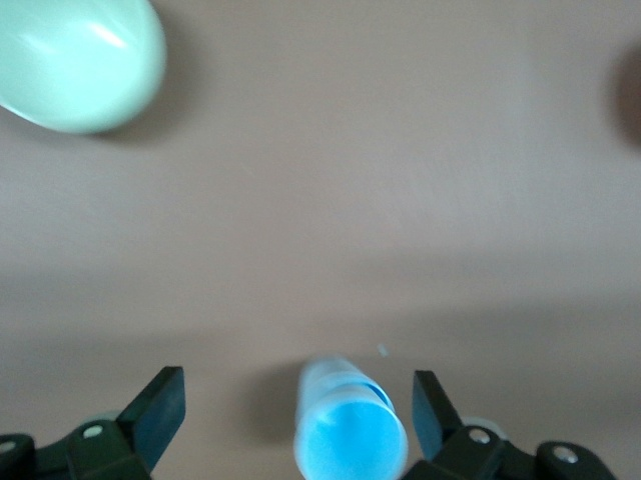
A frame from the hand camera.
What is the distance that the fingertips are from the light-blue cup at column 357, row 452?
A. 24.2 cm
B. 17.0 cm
B
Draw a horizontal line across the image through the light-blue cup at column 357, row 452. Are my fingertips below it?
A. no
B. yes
A
